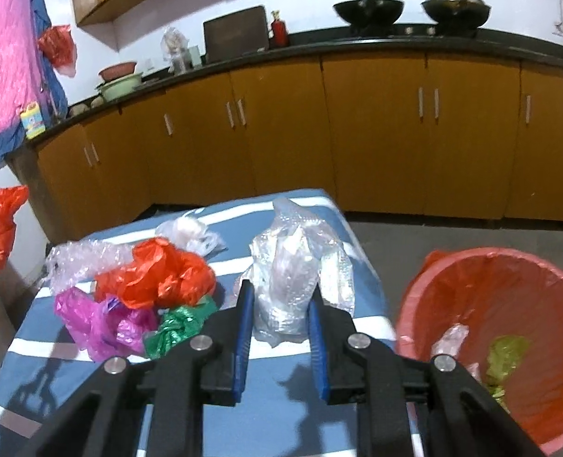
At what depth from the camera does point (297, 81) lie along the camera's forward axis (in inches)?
38.24

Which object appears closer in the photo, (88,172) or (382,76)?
(382,76)

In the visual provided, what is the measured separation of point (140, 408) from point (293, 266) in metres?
0.08

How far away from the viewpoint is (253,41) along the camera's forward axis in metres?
1.36

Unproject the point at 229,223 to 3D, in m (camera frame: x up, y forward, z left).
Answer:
(0.008, 0.474, 0.088)

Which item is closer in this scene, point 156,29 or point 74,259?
point 74,259

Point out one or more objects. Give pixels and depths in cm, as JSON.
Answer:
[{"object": "magenta bag", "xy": [104, 324], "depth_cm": 24.8}, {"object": "red bag", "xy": [160, 270], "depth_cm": 26.2}, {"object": "green wrapper", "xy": [177, 326], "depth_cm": 26.9}, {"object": "worktop", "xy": [290, 384], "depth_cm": 23.1}, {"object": "red bin", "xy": [509, 347], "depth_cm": 29.3}]

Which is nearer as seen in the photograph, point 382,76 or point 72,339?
point 72,339

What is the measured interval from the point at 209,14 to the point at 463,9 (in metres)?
1.45

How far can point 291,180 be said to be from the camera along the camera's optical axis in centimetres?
124.1

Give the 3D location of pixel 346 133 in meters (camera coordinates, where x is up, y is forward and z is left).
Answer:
(0.360, 1.031, -0.250)

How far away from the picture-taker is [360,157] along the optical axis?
3.499 ft

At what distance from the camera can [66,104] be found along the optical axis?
1374mm

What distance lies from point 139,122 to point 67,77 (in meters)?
0.87

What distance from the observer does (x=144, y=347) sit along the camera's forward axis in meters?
0.25

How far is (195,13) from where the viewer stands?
1.40 m

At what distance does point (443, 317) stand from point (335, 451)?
9.76 inches

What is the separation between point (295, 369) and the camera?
24.3 centimetres
